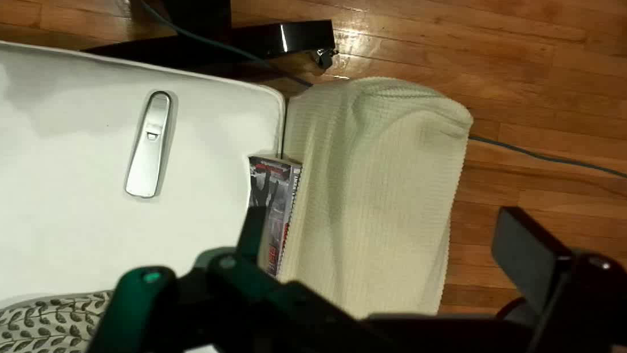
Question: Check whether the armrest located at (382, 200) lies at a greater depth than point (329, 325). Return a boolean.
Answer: True

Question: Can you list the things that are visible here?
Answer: There is a slim silver object on a white surface, a printed booklet or case, a cream textured cover, a leaf-patterned fabric, a dark cable, a black piece of furniture, a wooden floor and parts of a black gripper.

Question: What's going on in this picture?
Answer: A black gripper is seen from above over what looks like a white seat with a silver object on it, next to a cream-covered armrest with printed material tucked beside it, on a wooden floor.

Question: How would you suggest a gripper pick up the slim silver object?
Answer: Close the fingers across its narrow width near the middle and lift it straight up.

